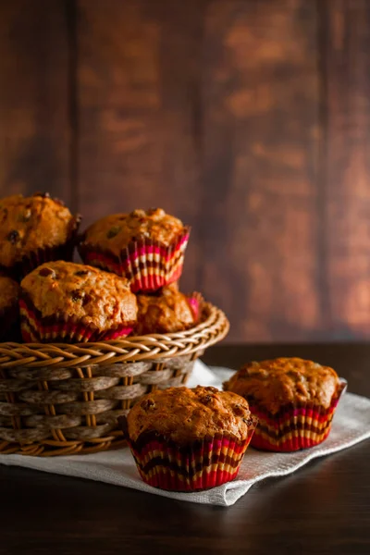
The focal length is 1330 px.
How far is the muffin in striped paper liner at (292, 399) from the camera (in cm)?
78.2
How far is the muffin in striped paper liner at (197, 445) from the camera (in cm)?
71.6
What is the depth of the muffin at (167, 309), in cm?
82.2
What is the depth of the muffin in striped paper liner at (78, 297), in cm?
77.2
